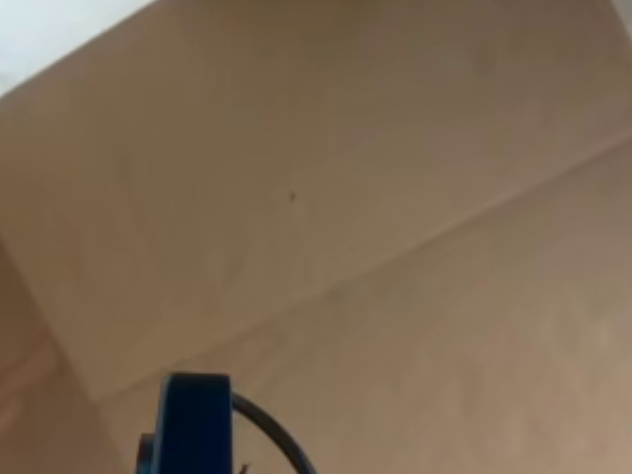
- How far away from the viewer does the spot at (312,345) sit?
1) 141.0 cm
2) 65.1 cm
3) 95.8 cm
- 3)
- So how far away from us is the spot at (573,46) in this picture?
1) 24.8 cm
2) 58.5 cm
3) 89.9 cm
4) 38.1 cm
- 3)
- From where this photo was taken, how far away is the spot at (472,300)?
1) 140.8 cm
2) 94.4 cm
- 2)
